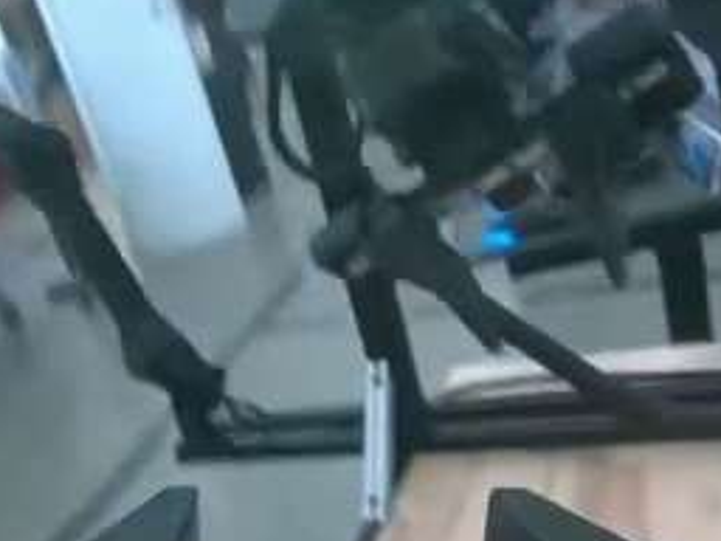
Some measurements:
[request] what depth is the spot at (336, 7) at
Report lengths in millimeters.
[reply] Depth: 436 mm.
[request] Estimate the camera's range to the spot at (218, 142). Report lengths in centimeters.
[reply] 515.3 cm or so.
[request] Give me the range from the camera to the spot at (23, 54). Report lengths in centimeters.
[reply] About 497.9 cm from the camera.
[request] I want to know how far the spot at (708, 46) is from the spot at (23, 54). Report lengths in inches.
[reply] About 193.1 in, straight-line.
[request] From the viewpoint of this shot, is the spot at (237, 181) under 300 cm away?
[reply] No.
